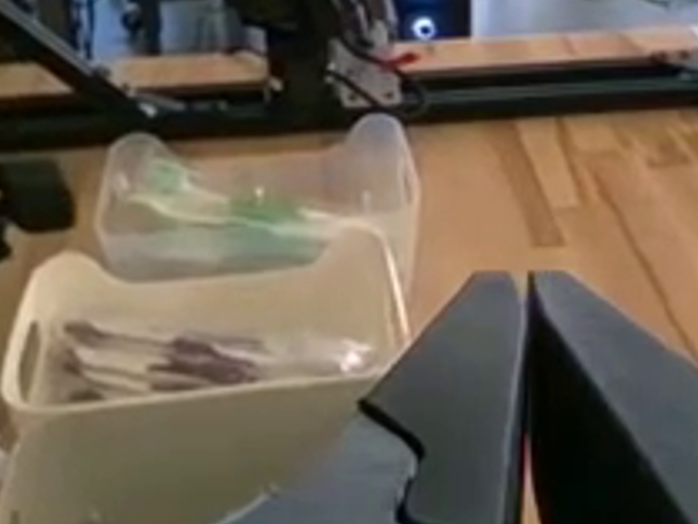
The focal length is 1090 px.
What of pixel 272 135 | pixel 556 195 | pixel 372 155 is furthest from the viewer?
pixel 272 135

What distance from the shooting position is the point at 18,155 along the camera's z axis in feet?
3.01

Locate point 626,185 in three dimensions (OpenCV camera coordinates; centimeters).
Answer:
(21.2, -5.9, 81.7)

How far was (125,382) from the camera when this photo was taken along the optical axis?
61.4 cm

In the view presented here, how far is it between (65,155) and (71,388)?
34.6cm

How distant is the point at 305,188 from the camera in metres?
0.78

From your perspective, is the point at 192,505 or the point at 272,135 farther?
the point at 272,135

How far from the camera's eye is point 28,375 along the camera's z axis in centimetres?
56.3

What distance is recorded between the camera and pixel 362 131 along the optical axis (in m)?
0.75

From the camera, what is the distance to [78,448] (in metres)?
0.53

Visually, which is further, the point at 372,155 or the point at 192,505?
the point at 372,155

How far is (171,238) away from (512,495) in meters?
0.60

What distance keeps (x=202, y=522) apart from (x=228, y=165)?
1.234 ft

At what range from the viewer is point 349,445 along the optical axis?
7.2 centimetres

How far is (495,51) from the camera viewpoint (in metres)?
1.02

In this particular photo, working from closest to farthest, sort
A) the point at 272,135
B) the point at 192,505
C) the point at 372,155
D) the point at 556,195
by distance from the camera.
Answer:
the point at 192,505, the point at 372,155, the point at 556,195, the point at 272,135

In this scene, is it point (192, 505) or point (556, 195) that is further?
point (556, 195)

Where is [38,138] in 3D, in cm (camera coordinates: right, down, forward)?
(-25.3, -10.4, 91.5)

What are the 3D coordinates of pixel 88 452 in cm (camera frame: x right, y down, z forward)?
(-11.9, 8.7, 53.1)

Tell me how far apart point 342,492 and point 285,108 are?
0.86 meters

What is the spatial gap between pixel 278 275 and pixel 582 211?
257 mm

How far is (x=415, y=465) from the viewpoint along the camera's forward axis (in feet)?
0.23

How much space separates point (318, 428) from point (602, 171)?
15.83 inches
